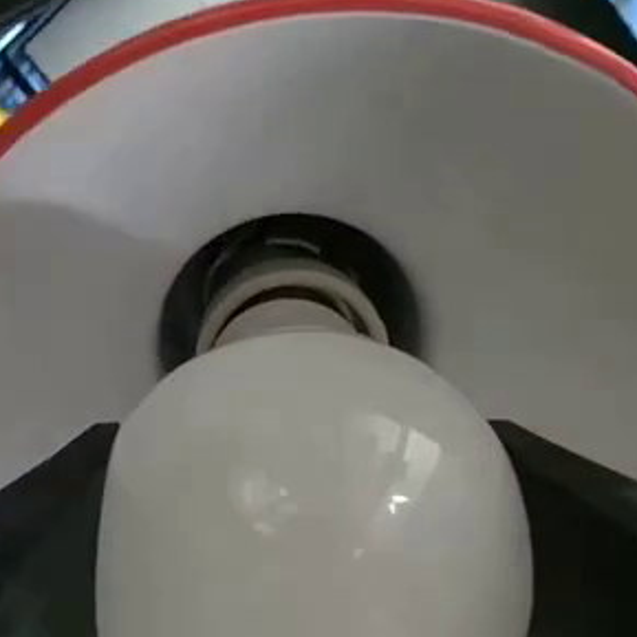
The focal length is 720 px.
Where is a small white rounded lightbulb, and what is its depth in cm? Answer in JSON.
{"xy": [311, 596], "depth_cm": 8.0}
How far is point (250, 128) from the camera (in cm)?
13.4
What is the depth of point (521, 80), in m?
0.125
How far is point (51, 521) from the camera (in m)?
0.074
